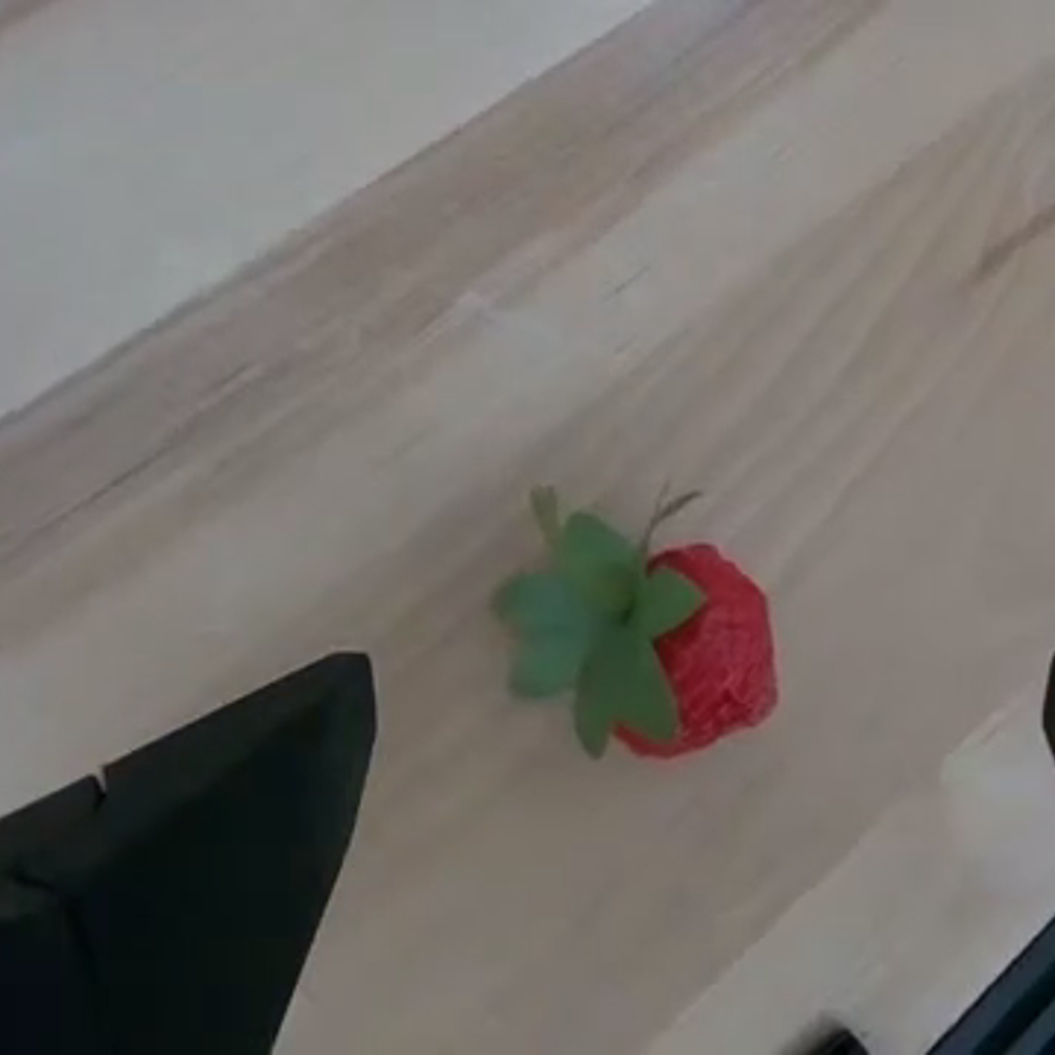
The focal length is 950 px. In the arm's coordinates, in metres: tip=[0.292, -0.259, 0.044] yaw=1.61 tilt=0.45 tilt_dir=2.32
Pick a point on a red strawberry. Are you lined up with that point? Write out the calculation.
Red strawberry: pixel (672, 646)
Spot straight below the gripper: (598, 639)
Offset right in the picture: about 0.009 m
Offset up in the picture: about 0.000 m
Picture right, in the arm's axes = (cos(yaw), sin(yaw)) = (cos(1.61), sin(1.61)) = (-0.039, 0.999)
Picture up, in the arm's axes = (-sin(yaw), cos(yaw)) = (-0.999, -0.039)
Move = offset right * picture right + offset up * picture up = 0.009 * (-0.039, 0.999) + 0.000 * (-0.999, -0.039) = (0.000, 0.009) m
Target = tip + move = (0.292, -0.259) + (0.000, 0.009) = (0.292, -0.250) m
Length of the move = sqrt(0.000^2 + 0.009^2) = 0.009 m
Lined up (within 0.02 m)? 0.009 < 0.02, so yes
